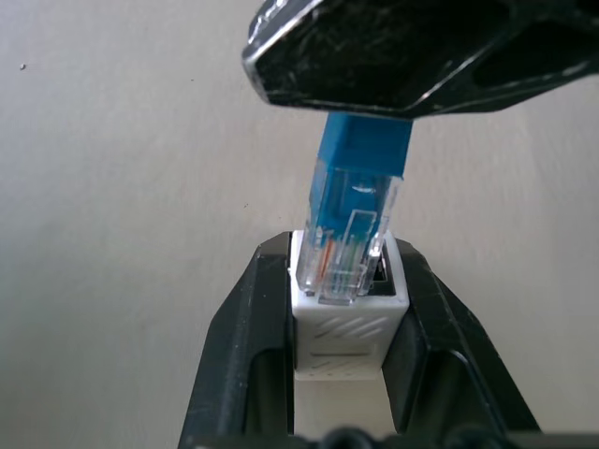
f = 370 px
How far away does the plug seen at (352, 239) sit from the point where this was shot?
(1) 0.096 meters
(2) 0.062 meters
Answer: 2
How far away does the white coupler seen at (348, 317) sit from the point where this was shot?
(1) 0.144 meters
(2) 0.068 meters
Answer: 2
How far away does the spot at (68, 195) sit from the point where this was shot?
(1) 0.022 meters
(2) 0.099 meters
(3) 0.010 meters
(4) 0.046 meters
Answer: 2
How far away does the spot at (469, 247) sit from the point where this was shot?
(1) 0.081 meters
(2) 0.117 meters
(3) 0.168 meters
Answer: 2
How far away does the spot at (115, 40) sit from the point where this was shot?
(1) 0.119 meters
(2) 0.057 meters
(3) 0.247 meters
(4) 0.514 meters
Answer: 1
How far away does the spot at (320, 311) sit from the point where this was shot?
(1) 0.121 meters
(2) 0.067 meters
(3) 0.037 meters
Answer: 2
